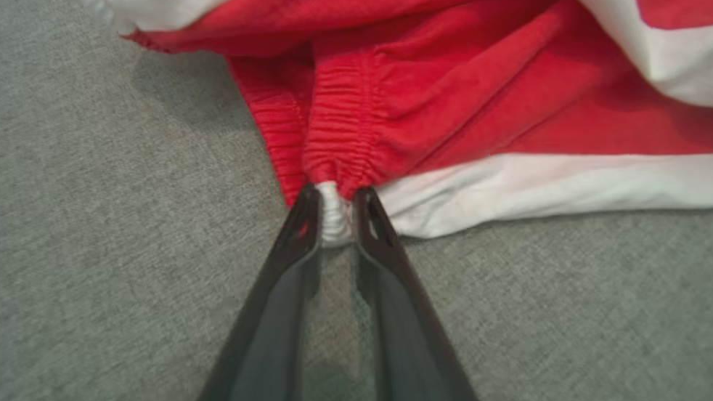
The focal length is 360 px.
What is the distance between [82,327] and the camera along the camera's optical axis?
8.2cm

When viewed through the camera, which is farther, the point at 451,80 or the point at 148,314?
the point at 451,80

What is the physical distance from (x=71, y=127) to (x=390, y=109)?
0.329 feet

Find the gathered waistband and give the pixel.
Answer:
(334, 208)

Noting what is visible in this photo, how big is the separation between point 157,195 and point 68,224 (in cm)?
2.5

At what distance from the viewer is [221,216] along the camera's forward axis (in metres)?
0.097

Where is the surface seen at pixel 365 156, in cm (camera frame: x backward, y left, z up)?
(-10.1, -0.2, 1.3)

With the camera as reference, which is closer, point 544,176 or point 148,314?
point 148,314

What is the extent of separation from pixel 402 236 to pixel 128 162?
8.5 centimetres

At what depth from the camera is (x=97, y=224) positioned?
0.300 ft

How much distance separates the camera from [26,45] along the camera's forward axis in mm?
114

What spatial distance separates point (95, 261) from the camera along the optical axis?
0.287 feet

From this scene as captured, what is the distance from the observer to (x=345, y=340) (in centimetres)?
9.0

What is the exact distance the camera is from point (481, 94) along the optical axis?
106mm

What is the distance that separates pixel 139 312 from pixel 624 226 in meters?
0.141

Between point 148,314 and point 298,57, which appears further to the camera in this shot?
point 298,57

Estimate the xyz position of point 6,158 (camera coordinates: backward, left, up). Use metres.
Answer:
(-0.095, 0.107, 0.012)

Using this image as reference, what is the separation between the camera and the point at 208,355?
0.084 metres
